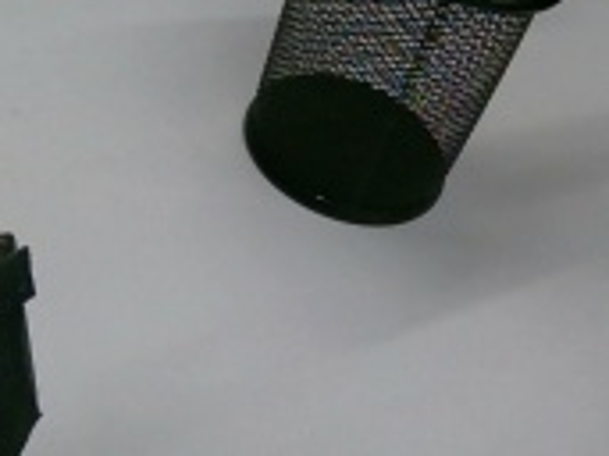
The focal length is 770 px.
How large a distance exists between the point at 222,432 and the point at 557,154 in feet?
0.74

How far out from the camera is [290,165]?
0.28 metres

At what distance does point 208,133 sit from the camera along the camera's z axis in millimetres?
295

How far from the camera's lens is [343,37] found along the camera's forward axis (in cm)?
23.9

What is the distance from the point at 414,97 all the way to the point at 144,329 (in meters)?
0.11

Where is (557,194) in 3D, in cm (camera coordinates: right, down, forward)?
(11.2, -1.5, 33.5)

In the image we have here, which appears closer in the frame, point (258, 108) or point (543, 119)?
point (258, 108)

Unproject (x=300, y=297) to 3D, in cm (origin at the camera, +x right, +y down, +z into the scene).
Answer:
(-0.1, 2.3, 25.0)

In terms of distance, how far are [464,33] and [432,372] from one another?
105 mm

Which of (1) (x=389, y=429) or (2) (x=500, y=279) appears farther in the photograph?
(2) (x=500, y=279)

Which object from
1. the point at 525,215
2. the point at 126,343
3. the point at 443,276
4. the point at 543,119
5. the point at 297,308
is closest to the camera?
the point at 126,343

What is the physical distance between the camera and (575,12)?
0.48 m

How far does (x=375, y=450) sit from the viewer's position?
217 mm

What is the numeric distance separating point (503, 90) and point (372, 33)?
0.17 meters

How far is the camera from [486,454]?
0.23m

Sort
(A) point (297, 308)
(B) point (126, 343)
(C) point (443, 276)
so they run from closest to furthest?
1. (B) point (126, 343)
2. (A) point (297, 308)
3. (C) point (443, 276)

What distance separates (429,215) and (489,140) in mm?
70

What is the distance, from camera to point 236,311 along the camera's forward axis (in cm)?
23.8

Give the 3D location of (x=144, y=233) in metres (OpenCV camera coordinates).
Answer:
(-0.051, 0.002, 0.250)

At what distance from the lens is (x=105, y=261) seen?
0.781 feet

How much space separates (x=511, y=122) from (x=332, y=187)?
0.435 ft

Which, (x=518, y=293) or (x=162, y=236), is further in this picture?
(x=518, y=293)

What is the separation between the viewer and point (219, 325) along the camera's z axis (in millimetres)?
233
